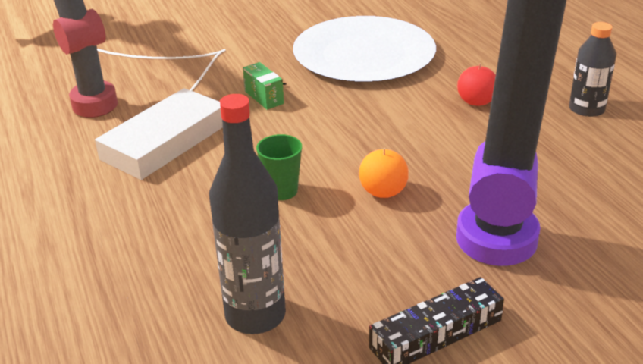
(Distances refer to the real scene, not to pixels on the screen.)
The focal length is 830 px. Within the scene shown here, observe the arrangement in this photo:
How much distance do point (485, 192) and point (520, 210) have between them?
5.0cm

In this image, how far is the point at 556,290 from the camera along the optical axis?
1.050m

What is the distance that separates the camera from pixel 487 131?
102.4 cm

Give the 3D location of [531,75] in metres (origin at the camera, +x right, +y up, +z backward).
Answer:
(0.239, 0.121, -0.946)

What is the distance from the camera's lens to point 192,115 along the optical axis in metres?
1.343

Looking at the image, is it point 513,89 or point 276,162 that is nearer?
point 513,89

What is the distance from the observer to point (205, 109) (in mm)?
1357

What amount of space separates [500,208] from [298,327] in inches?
11.51

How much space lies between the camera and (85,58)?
1.371 meters

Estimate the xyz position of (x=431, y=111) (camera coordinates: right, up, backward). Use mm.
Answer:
(185, 120, -1411)

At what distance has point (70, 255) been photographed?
1129mm

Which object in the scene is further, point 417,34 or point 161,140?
point 417,34

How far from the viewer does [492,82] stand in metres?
1.384

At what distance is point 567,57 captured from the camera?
5.104 feet

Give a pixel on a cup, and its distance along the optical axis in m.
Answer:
(283, 166), 1.173 m

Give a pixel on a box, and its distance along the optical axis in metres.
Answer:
[160, 133], 1.301 metres

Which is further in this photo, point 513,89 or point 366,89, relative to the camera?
point 366,89

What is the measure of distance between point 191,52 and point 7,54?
14.13 inches

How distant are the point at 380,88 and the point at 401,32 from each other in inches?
8.13
